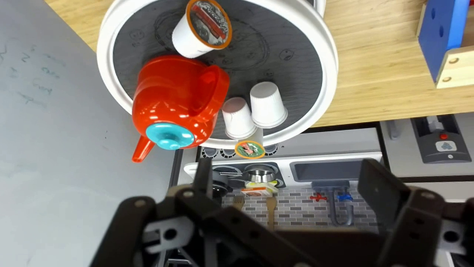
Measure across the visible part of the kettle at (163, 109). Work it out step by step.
Actual size ≈ 9.6 cm
Opposite edges: (133, 103), (215, 121)
Apparent size = √((215 − 133)² + (121 − 103)²) = 84 px
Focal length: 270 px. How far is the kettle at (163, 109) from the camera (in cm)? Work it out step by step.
Distance = focal length × actual size / apparent size = 270 × 9.6 / 84 = 30.9 cm
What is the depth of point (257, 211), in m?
1.26
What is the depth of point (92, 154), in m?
1.02
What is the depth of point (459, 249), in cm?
11.4
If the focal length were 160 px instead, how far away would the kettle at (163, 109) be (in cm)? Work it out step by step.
Distance = focal length × actual size / apparent size = 160 × 9.6 / 84 = 18.3 cm
